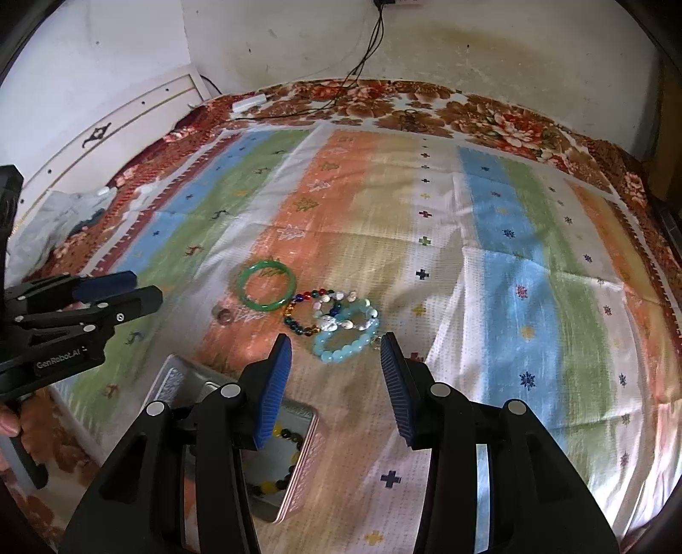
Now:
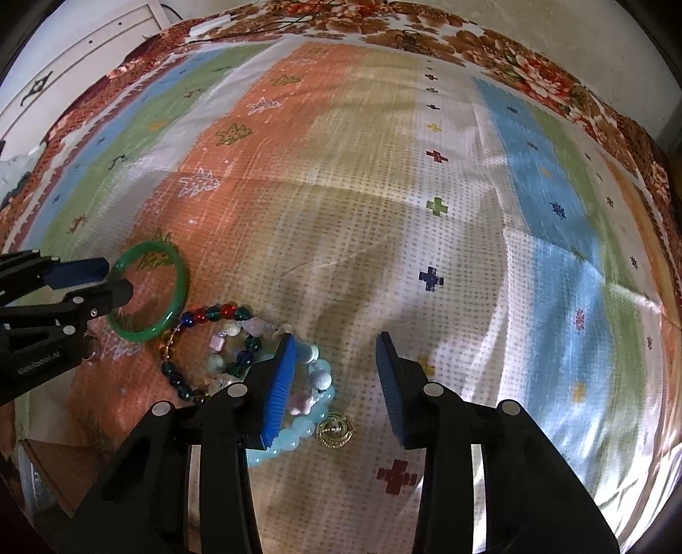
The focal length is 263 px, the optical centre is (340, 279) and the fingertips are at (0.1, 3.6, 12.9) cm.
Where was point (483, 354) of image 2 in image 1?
[451, 305]
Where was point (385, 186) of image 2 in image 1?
[396, 233]
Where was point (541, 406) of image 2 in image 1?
[498, 337]
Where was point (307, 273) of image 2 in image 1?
[361, 274]
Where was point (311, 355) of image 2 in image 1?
[366, 303]
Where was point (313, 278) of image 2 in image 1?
[364, 276]
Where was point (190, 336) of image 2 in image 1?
[300, 305]
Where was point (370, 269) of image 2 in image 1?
[391, 271]
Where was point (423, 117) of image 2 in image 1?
[418, 190]
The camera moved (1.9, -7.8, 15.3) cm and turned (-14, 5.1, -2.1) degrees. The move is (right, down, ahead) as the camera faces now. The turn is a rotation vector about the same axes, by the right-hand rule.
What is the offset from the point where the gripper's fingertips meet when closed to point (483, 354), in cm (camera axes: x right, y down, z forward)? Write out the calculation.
Match in image 1: (451, 305)
Lens distortion: large, but it mostly cancels out here
With the camera's turn undone = (451, 305) rotated by (14, -5.1, 2.1) degrees = (425, 244)
Shift in y = 244 - 354 = -110 px
Pixels from centre = 244 - 279 = -35 px
Depth = (focal length × move down - pixels from centre × move ahead) / shift = (263 × (-7.8) - (-35) × 15.3) / (-110) = (-2051.4 - (-535.5)) / (-110) = -1515.9 / (-110) = 13.8 cm
Right of the camera ≈ 8.7 cm
Down from the camera ≈ 4.6 cm
Offset = (right, down, depth) - fingertips = (8.7, 4.6, 13.8) - (0.1, 3.6, 12.9) = (8.6, 1.0, 0.9) cm
Between the fingers? no
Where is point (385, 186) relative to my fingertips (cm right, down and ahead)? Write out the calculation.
Match in image 1: (396, 233)
Lens distortion: too large to triangulate
Depth by eye ≈ 18.1 cm
Right of the camera ≈ 3.3 cm
Down from the camera ≈ -6.7 cm
Offset = (right, down, depth) - fingertips = (3.3, -6.7, 18.1) - (0.1, 3.6, 12.9) = (3.2, -10.3, 5.2) cm
Between the fingers? no
